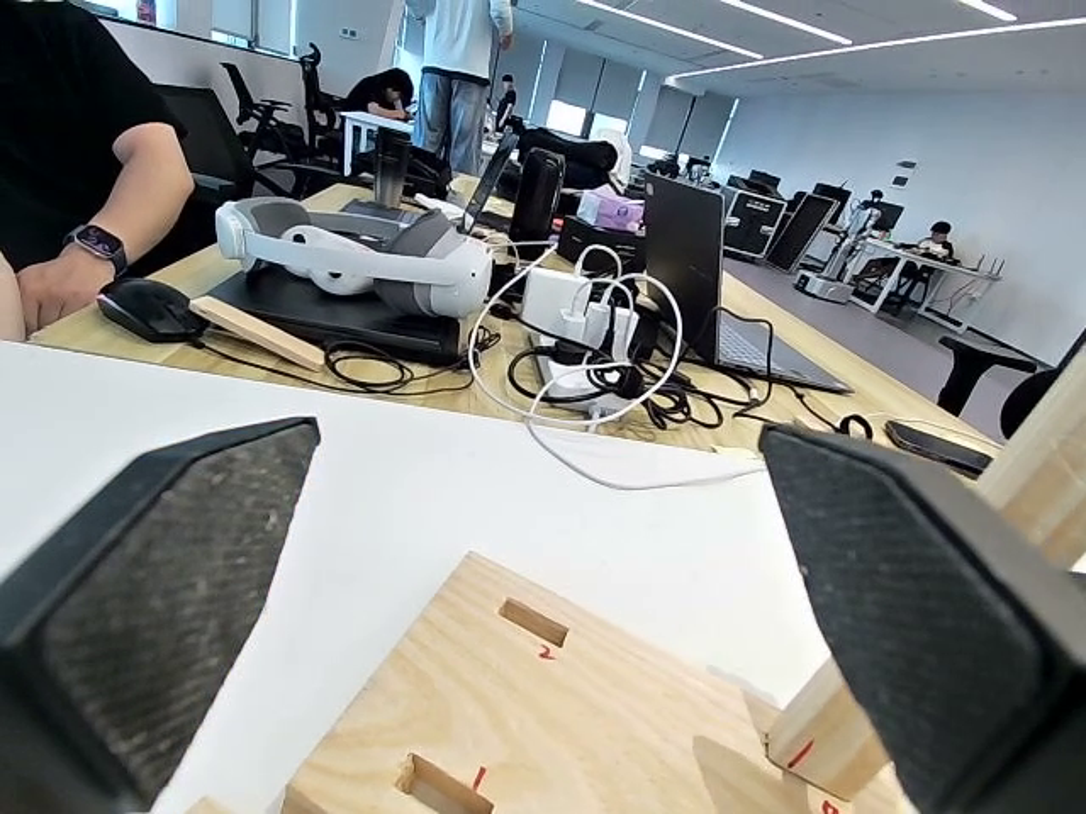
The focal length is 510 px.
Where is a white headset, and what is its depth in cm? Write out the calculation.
Pixel: (431, 272)
Opposite edges: (218, 241), (490, 269)
Span in pixels = √((490 - 218)² + (269 - 241)²) = 273 px
True span ≈ 28.2 cm
Depth = focal length × true span / span in pixels = 510 × 28.2 / 273 = 52.7 cm
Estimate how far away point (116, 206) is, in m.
0.727
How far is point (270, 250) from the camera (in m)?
0.528
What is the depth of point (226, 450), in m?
0.070
